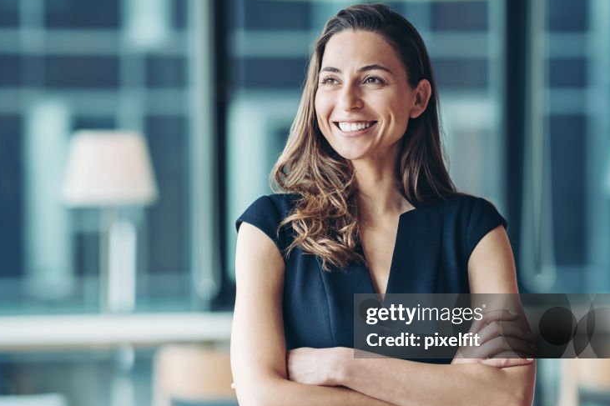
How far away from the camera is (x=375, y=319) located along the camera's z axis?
265cm

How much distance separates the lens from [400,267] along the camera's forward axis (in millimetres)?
2676

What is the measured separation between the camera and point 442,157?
2864 millimetres

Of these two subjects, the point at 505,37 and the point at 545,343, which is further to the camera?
the point at 505,37

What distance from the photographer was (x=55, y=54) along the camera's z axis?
10.3m

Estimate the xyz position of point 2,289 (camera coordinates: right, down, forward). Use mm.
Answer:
(-1778, 509, 10037)

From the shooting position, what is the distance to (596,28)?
35.0ft

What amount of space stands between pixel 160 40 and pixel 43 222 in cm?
136

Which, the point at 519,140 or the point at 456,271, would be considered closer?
the point at 456,271

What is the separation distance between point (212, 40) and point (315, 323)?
6.56m

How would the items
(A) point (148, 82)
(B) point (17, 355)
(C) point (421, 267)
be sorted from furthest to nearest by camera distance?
(A) point (148, 82) → (B) point (17, 355) → (C) point (421, 267)

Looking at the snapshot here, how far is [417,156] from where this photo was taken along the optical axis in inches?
111

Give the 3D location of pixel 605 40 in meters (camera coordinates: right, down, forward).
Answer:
(1.88, -1.02, 10.79)

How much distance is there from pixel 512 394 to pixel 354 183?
0.45 metres

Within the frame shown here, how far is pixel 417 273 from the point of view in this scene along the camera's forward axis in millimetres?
2673

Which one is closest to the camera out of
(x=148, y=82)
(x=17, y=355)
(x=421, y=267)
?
(x=421, y=267)

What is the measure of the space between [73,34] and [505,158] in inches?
111

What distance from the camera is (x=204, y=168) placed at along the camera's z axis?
30.3ft

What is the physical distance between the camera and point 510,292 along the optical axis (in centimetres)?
268

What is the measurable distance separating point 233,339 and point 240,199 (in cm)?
681

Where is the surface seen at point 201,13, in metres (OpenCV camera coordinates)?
(-0.56, -1.02, 9.24)

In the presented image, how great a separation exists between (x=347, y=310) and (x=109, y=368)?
652 centimetres

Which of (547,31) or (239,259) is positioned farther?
(547,31)
